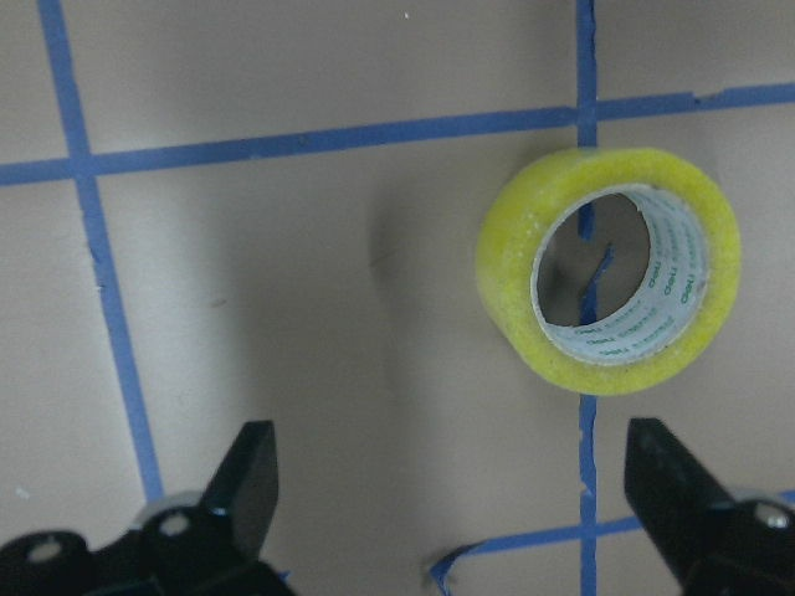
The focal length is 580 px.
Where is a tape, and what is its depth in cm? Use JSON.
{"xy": [636, 348], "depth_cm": 27.3}
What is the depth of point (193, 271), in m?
0.281
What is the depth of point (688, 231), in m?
0.258
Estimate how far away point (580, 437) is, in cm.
32.6
